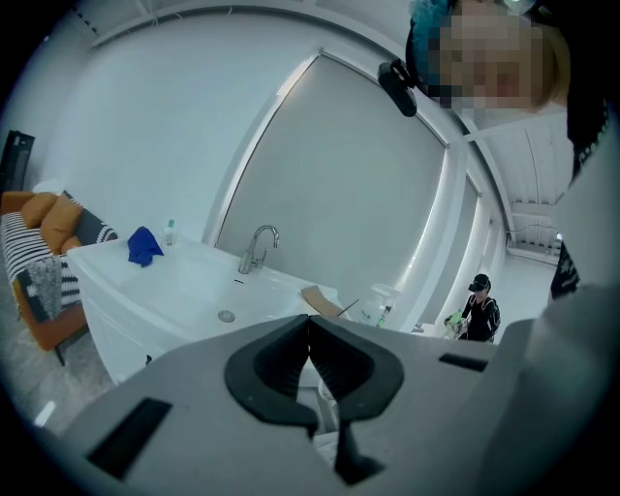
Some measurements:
Q: For the log: distance between the surface at (275, 227) and the surface at (296, 297) in centimetres? Return JSON.
A: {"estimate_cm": 44.7}
Q: Seen from the camera, which is farther off, the surface at (365, 152) or the surface at (418, 261)? Return JSON.
A: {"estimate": "surface at (418, 261)"}
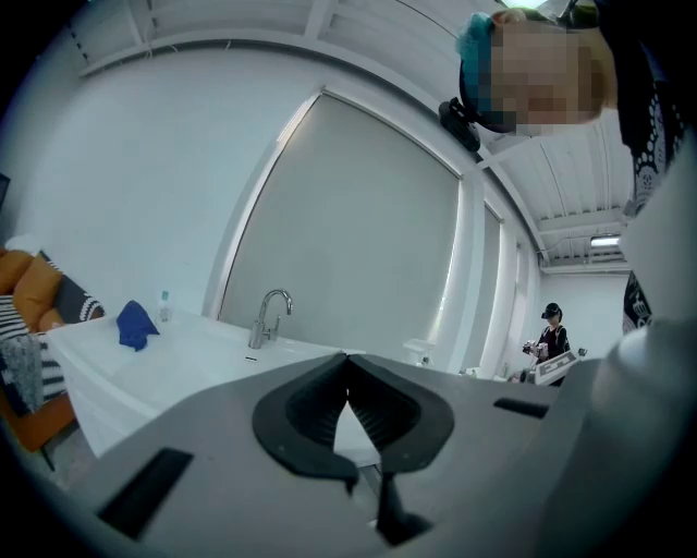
Q: For the log: distance between the surface at (416, 361) and the surface at (466, 178) in centimetres? Return JSON.
A: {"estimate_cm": 198.3}
Q: Seen from the camera, which is farther off, the surface at (359, 147) or the surface at (416, 361)? Return JSON.
A: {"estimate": "surface at (359, 147)"}
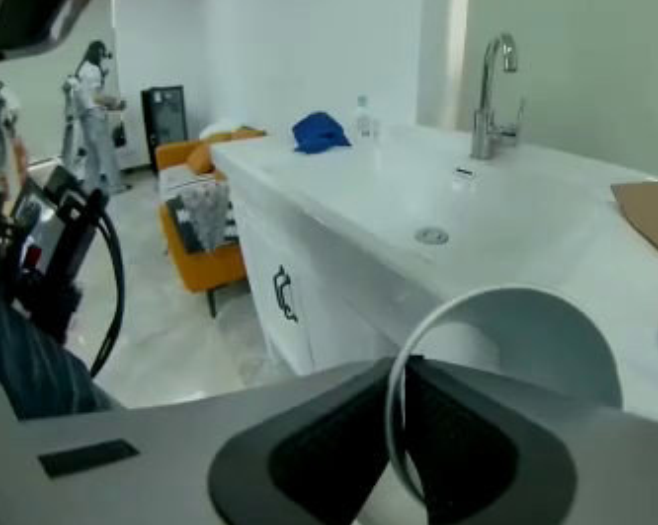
Q: For the log: distance between the surface at (196, 320) and the surface at (151, 62) in centimetres? Return JSON.
A: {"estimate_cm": 361.4}
Q: Seen from the camera, which is farther off, the surface at (400, 109) or the surface at (196, 320)? Return JSON.
A: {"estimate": "surface at (196, 320)"}
